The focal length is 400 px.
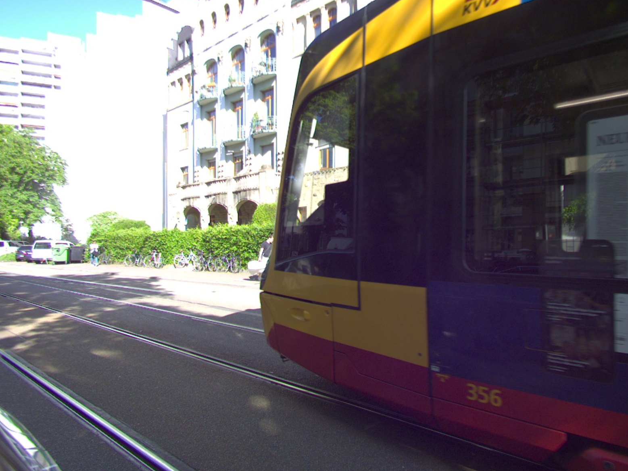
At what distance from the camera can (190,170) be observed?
1257 inches

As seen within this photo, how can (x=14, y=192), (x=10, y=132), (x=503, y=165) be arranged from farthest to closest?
(x=10, y=132), (x=14, y=192), (x=503, y=165)

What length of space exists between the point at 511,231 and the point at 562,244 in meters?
0.27

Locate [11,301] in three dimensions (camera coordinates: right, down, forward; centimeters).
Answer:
(-787, 168, 1096)

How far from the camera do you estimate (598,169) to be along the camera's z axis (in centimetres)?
192

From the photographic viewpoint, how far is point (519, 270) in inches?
84.2

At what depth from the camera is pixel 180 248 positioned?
22.5m

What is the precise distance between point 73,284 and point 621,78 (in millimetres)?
17847

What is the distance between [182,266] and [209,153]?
34.0 ft

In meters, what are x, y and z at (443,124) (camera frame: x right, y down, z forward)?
(0.83, -0.69, 2.52)

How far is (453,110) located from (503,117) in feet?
1.35

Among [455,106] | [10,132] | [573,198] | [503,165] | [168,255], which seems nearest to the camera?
[573,198]

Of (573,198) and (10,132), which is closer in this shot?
(573,198)

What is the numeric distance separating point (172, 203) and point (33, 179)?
1463 cm

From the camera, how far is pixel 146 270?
73.6 ft

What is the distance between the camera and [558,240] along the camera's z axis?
1983 millimetres

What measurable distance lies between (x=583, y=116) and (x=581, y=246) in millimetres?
640

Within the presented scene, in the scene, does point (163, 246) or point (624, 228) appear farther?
point (163, 246)

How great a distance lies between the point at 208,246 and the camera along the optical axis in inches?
770

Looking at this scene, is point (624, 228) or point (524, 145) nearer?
point (624, 228)

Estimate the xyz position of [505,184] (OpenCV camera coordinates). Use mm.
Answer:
(1074, -282, 2203)

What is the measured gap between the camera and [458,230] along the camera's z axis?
8.09 feet

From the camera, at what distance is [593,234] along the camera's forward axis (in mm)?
1914
